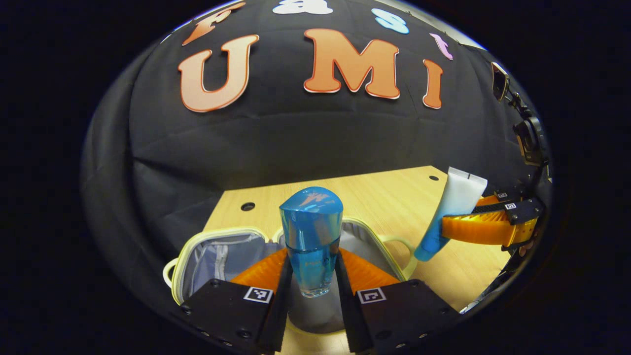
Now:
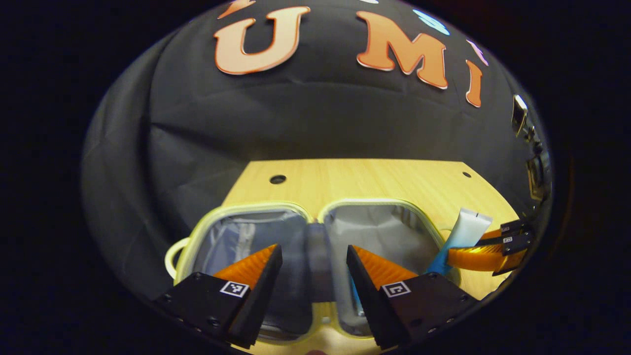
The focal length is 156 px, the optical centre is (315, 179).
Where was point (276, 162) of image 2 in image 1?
[247, 191]
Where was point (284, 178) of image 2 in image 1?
[253, 205]
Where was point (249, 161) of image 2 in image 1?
[224, 191]
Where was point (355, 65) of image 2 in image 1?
[303, 93]
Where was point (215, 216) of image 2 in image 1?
[196, 240]
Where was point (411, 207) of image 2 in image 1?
[359, 223]
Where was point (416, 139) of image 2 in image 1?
[375, 153]
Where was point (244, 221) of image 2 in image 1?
[219, 243]
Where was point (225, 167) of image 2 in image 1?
[203, 197]
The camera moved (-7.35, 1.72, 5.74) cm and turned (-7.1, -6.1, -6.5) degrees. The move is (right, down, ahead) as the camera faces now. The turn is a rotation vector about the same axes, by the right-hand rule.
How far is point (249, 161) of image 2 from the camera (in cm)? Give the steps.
Same point in image 1: (224, 191)
Lens distortion: too large to triangulate
Depth by eye: about 58.5 cm
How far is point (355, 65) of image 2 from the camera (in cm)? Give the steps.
Same point in image 1: (303, 93)
Lens distortion: too large to triangulate
Depth by eye: about 32.2 cm
